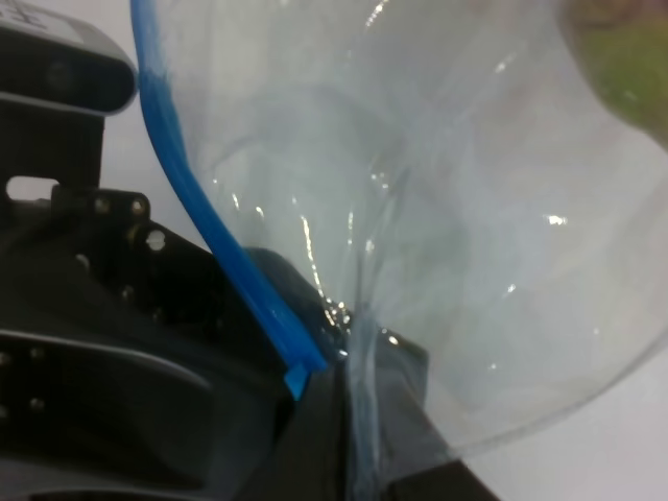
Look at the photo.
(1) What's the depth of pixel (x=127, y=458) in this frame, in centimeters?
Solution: approx. 9.8cm
